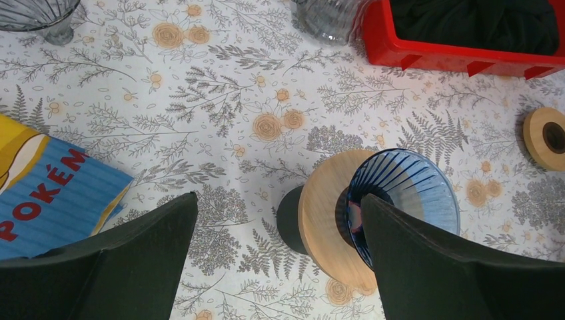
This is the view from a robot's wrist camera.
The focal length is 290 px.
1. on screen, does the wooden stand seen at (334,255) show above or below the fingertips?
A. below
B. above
A. below
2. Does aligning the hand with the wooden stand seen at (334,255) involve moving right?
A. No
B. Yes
B. Yes
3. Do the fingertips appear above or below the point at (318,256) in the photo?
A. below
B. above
B. above
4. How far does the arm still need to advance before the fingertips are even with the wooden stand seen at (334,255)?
1.1 centimeters.
